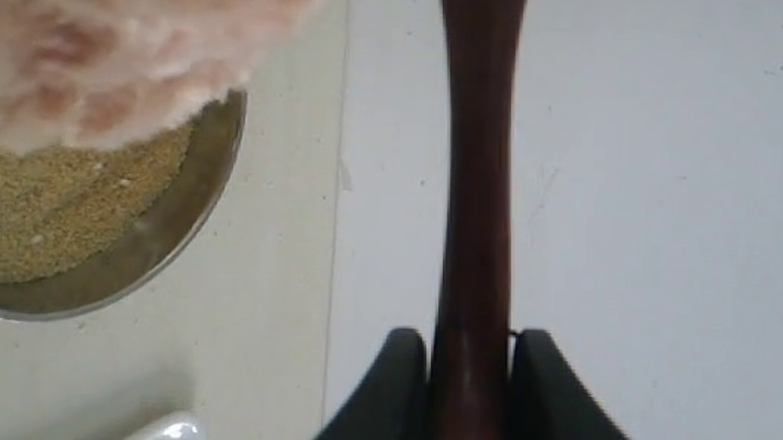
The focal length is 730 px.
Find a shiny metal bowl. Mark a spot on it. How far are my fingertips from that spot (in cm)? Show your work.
Where the fingertips would meet: pixel (469, 382), depth ~ 12.0 cm
Shiny metal bowl: pixel (116, 271), depth ~ 28.6 cm
Ahead = object depth - fingertip depth = 28.6 - 12.0 = 16.6 cm
Right of the fingertips ~ -13.7 cm
Down from the fingertips ~ 0.0 cm
Straight-line distance = sqrt(ahead**2 + right**2 + down**2) = sqrt(16.6**2 + (-13.7)**2 + 0.0**2) = 21.5 cm
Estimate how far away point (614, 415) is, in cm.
46.9
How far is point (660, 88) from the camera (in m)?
0.401
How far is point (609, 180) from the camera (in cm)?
42.8
